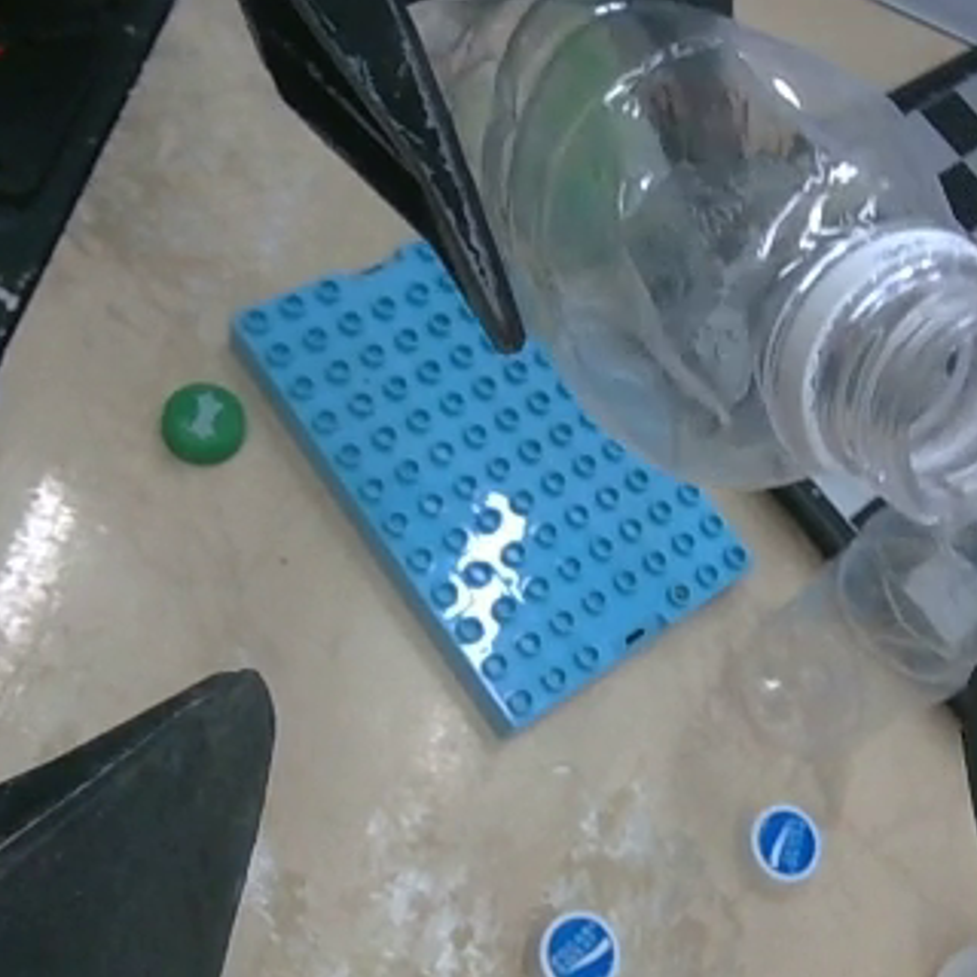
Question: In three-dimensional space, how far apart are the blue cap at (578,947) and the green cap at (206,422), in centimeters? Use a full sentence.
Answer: Taking depth into account, the blue cap at (578,947) and the green cap at (206,422) are 23.0 cm apart.

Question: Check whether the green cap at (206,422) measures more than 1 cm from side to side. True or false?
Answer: True.

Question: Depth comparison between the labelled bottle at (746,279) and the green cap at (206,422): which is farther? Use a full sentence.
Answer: As for the labelled bottle at (746,279) and the green cap at (206,422), the farther away is the green cap.

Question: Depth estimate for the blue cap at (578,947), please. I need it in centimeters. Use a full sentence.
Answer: The distance from the camera to the blue cap at (578,947) is 41.2 cm.

